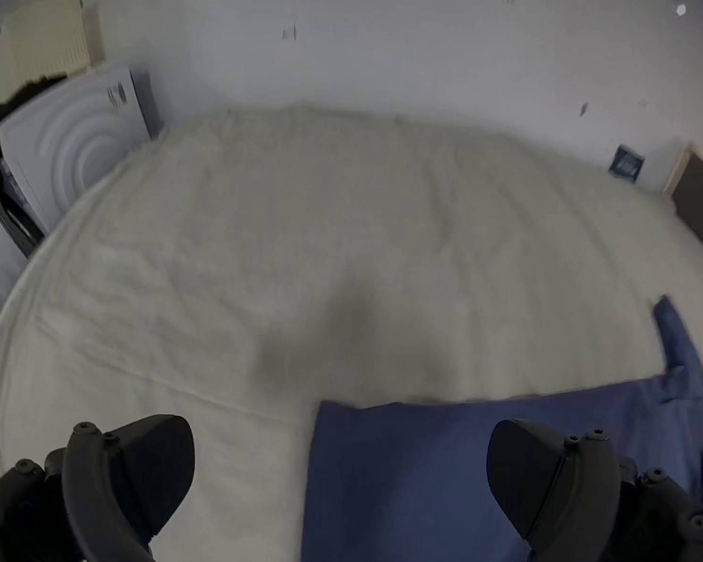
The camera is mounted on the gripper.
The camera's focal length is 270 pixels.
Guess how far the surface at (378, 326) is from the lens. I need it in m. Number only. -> 0.23
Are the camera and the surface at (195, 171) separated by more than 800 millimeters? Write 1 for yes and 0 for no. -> 0
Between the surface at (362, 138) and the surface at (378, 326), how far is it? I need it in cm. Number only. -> 44
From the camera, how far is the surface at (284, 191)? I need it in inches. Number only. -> 14
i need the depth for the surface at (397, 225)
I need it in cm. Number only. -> 32
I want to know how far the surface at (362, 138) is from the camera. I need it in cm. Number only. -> 51
